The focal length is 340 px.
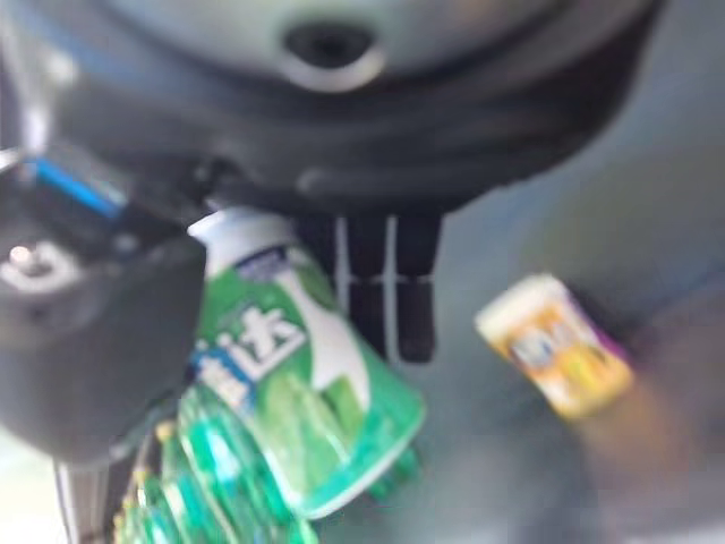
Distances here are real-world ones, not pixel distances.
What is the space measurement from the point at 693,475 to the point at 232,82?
14.4 centimetres

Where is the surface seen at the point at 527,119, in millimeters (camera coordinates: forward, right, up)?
(52, 25, 25)

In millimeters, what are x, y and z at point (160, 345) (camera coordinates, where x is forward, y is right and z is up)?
(63, -37, -11)

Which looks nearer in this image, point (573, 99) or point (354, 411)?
point (573, 99)

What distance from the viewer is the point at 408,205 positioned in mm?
73

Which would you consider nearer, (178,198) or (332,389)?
(178,198)

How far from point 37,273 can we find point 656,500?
146 mm

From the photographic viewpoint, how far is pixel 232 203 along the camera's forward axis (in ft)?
0.23

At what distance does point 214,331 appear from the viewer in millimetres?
78

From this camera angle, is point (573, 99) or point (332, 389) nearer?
point (573, 99)

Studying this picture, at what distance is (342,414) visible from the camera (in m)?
0.08

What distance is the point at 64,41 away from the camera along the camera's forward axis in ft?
0.12

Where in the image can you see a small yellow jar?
(554, 346)

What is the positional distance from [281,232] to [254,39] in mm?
50

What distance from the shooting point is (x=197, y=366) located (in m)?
0.08

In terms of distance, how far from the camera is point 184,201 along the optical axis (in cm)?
6.1

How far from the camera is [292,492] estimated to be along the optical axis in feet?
0.26
